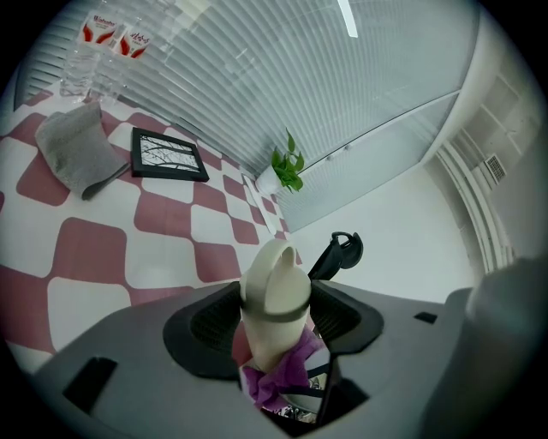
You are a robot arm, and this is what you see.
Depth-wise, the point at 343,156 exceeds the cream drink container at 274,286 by 55.5 centimeters.
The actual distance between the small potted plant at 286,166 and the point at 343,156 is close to 41.7 centimeters.
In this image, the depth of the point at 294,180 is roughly 47.2 centimeters.
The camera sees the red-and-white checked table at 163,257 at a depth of 13.0 centimeters.
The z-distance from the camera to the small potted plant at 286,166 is 44.7 centimeters.
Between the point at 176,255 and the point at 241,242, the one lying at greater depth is the point at 241,242.
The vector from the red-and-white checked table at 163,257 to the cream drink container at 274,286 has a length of 15.2 centimeters.
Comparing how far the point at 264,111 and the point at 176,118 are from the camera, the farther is the point at 264,111.
